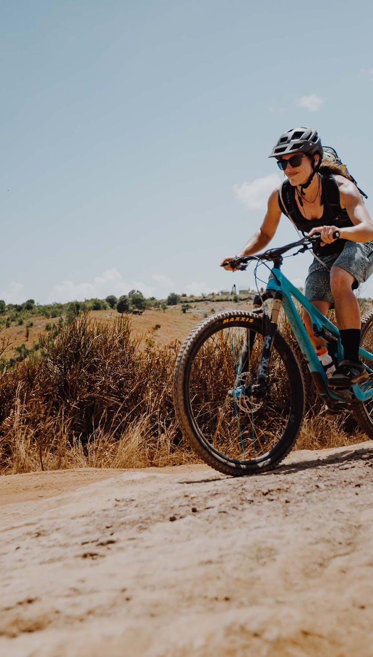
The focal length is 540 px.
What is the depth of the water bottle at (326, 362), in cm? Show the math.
Edge pixels: (316, 351), (329, 378)
True size ≈ 22.8 cm
Size in the image = √((329 − 316)² + (378 − 351)²) = 30 px
Distance from the camera = focal length × true size / size in the image = 540 × 22.8 / 30 = 410.4 cm
